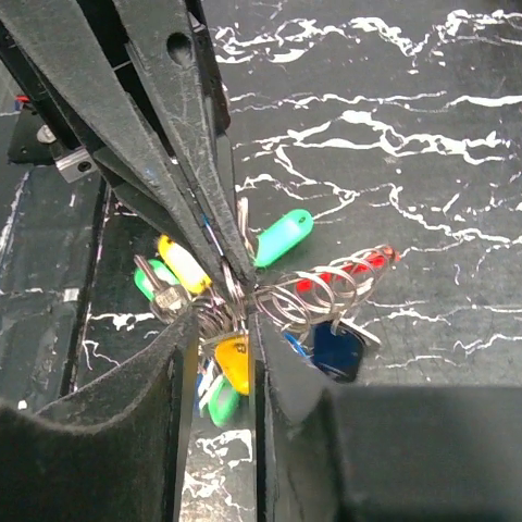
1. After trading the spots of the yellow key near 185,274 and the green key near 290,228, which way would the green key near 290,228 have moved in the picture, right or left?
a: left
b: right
a
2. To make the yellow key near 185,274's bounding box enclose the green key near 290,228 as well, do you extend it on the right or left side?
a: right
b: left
a
